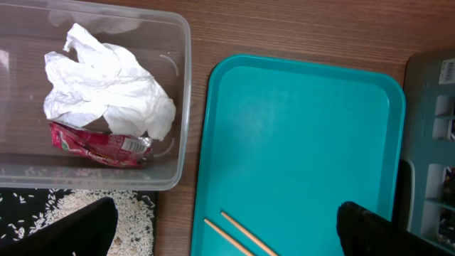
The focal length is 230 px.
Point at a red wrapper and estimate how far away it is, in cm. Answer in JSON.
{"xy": [117, 150], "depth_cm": 30.8}
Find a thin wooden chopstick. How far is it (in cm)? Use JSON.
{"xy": [210, 224], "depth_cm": 34.0}
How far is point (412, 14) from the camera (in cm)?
36.9
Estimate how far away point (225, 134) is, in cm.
34.1
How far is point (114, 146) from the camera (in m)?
0.309
